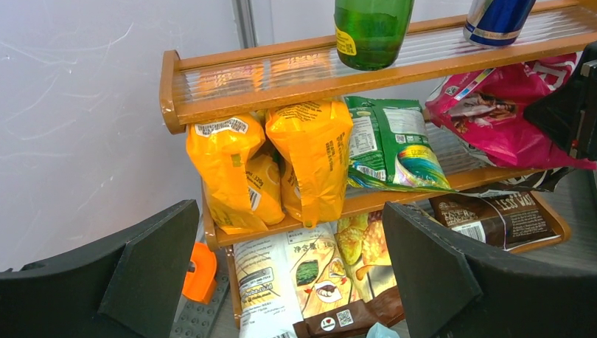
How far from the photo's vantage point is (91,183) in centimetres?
36.4

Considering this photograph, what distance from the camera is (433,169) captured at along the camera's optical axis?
36.7 cm

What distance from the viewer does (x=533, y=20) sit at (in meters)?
0.36

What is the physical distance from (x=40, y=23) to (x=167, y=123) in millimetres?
156

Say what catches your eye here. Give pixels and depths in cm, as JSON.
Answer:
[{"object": "green packet", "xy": [391, 143], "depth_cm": 38.4}, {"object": "dark brown packet", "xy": [499, 217], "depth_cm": 44.5}]

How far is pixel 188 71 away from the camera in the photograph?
1.050 ft

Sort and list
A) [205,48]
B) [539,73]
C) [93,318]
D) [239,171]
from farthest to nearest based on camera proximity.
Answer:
[205,48]
[539,73]
[239,171]
[93,318]

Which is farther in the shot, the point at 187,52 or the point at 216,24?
the point at 216,24

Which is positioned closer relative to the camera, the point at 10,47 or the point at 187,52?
the point at 10,47

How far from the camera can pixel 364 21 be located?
0.891 feet

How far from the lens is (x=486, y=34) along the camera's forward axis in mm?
317

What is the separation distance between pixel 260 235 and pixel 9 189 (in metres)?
0.23

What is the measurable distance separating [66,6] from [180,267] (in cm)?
31.6

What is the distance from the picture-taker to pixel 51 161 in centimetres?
31.4

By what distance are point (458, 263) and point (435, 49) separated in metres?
0.31

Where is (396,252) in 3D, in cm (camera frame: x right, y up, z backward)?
(4.0, -3.4, -13.1)

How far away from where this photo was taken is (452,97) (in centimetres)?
33.9

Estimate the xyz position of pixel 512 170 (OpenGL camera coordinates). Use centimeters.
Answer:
(25.6, -0.1, -37.9)
